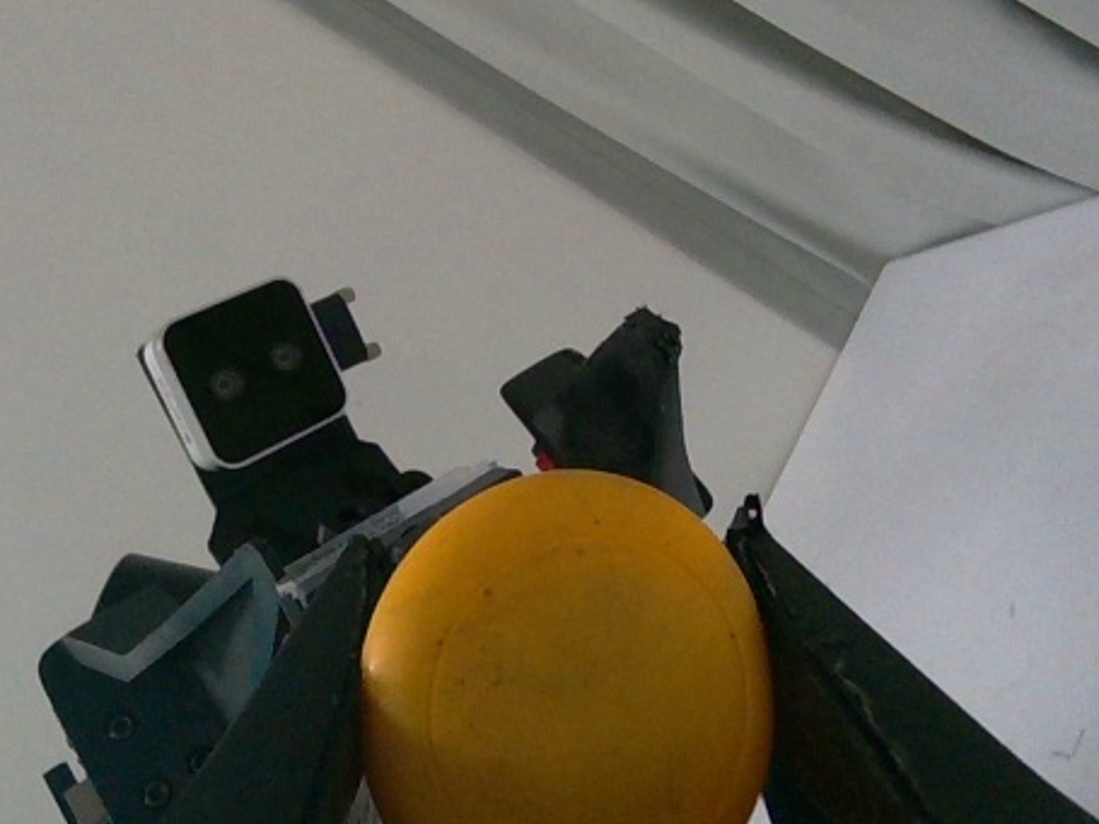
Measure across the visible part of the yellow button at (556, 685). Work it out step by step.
Real size ≈ 3.4 cm
Opposite edges: (363, 685), (769, 685)
Size in the image = 769 - 363 = 406 px
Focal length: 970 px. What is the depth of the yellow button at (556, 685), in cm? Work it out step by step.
Distance from the camera = focal length × real size / size in the image = 970 × 3.4 / 406 = 8.1 cm
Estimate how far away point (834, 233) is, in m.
0.879
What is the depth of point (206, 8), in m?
0.851
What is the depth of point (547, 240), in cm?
87.9
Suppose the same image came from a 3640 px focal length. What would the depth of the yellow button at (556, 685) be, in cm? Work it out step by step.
Distance from the camera = focal length × real size / size in the image = 3640 × 3.4 / 406 = 30.5 cm
